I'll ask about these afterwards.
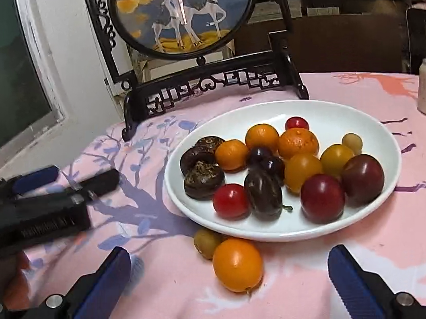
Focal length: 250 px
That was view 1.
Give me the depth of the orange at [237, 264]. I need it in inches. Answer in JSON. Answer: {"value_in": 6.4}
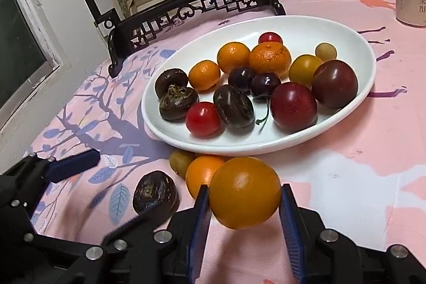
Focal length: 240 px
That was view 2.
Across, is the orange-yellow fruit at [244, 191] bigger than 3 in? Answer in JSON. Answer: {"value": false}
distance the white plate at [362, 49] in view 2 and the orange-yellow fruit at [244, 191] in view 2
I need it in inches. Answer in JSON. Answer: {"value_in": 8.0}
